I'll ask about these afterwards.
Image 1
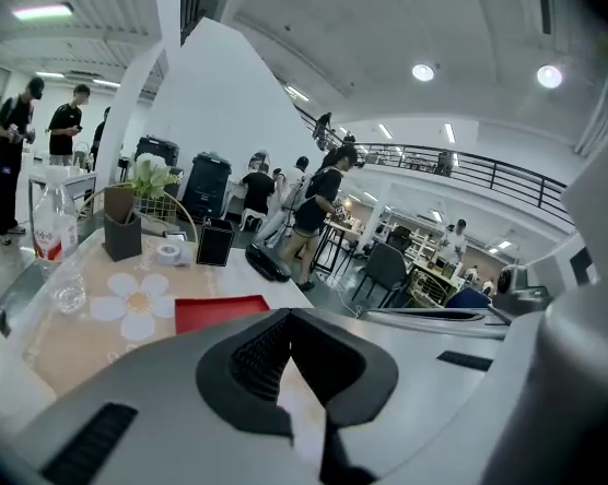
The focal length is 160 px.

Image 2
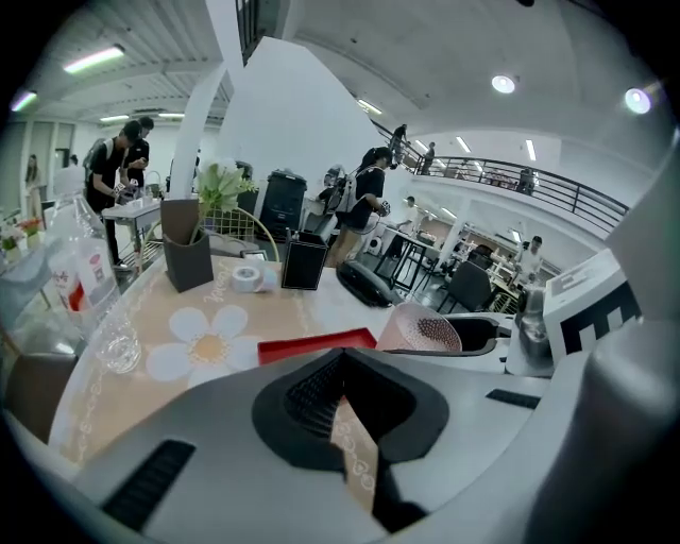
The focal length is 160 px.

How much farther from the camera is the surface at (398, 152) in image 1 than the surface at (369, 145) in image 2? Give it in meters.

1.44 m.

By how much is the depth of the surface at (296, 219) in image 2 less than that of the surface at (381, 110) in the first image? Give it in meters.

1.91 m.

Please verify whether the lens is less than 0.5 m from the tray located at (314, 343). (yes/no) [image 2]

Yes.

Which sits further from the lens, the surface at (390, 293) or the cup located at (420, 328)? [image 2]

The surface at (390, 293).

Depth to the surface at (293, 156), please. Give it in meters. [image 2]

2.34 m.

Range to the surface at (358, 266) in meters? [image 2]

0.46 m.

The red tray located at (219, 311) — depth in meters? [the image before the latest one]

0.30 m.

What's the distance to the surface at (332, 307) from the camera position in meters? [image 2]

0.35 m.

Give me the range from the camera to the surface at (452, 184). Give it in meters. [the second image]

3.81 m.

